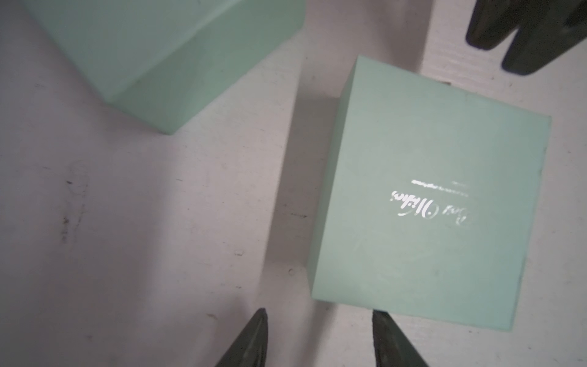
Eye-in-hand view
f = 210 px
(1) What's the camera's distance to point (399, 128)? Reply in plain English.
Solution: The depth is 8.5 cm.
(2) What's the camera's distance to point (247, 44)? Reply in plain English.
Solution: The depth is 8.9 cm.
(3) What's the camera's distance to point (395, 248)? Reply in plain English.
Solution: The depth is 8.4 cm.
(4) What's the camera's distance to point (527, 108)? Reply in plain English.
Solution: The depth is 12.2 cm.
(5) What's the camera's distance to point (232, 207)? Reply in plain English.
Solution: The depth is 10.6 cm.
